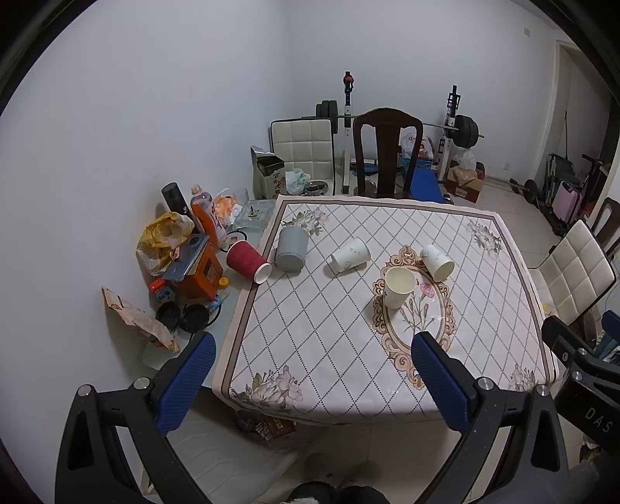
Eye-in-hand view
> A vertical line sweeps across the photo from left to right. Which does it reach last, the red cup at (247,262) or the white paper cup at (350,256)?
the white paper cup
> If I exchange the positions of the cream paper cup at (398,287) and the grey cup at (291,254), which way does the grey cup at (291,254) travel in this photo, right or left?
right
> To push the grey cup at (291,254) closer to the cream paper cup at (398,287), which way in the camera image should the gripper shove it, right or left?
right
> To make the white paper cup at (350,256)'s bounding box enclose the red cup at (247,262) as well, do you extend it on the left or right side?
left
